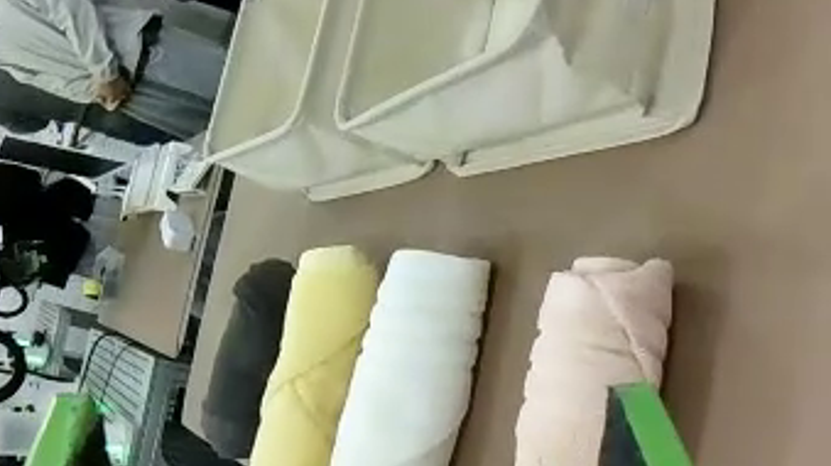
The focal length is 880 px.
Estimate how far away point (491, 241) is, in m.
0.674
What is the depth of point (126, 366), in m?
2.430
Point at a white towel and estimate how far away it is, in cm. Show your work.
Pixel: (405, 408)
Opposite edges: (354, 381), (465, 413)
Apparent size = √((465 − 354)² + (413 − 381)²) = 116 px
Actual size ≈ 8.2 cm
Depth = focal length × actual size / apparent size = 880 × 8.2 / 116 = 62.2 cm
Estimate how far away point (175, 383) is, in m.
2.139
